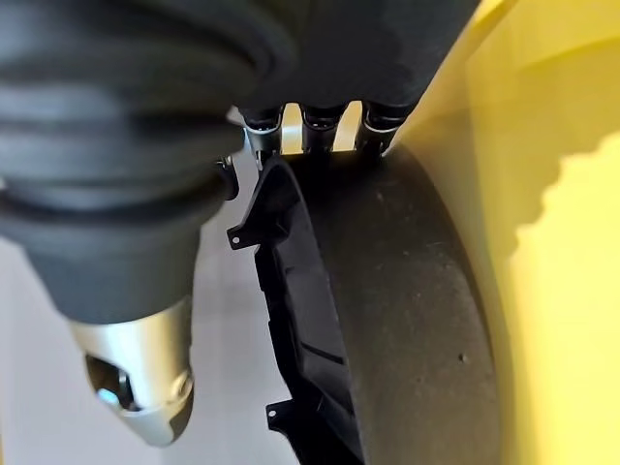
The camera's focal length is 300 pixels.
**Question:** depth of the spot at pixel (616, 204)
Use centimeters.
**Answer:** 8.2 centimeters.

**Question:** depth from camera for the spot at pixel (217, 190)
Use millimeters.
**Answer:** 60 millimeters.

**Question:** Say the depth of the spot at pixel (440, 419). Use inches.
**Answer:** 3.3 inches.

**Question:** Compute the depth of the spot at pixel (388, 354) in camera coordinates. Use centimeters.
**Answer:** 8.5 centimeters.

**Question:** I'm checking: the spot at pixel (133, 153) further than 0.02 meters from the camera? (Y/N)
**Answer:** Y.

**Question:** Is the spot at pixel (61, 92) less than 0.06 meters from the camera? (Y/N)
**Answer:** Y.

